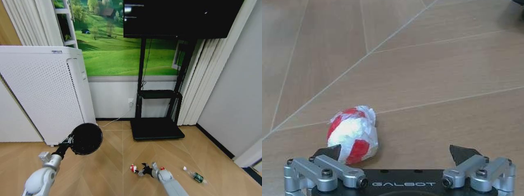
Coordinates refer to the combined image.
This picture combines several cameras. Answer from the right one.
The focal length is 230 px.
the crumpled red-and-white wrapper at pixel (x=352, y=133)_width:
2.1 inches
